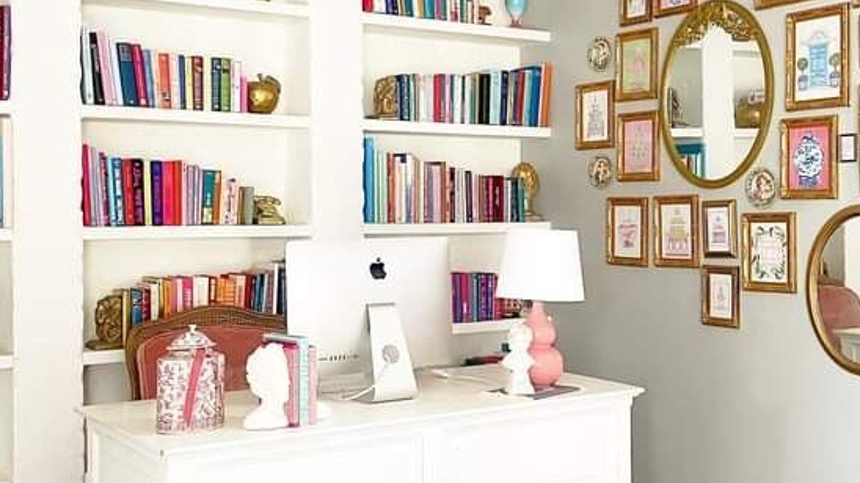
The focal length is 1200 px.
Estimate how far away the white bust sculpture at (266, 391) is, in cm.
283.0
